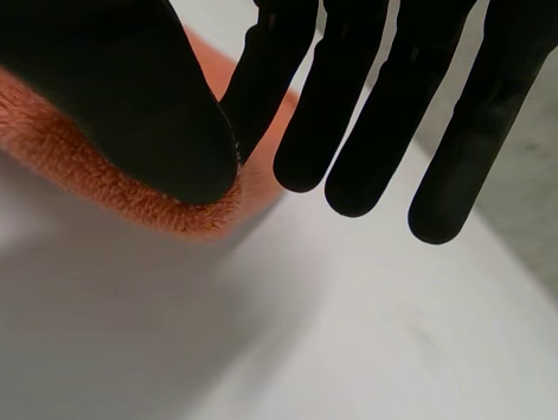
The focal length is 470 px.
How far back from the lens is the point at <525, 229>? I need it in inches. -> approximately 24.4 in
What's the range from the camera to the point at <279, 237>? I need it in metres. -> approximately 0.266 m
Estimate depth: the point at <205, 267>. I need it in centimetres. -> approximately 21.4 cm
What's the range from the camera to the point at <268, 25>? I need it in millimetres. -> approximately 135 mm
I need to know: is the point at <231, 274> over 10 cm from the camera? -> yes
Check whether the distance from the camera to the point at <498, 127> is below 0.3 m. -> yes
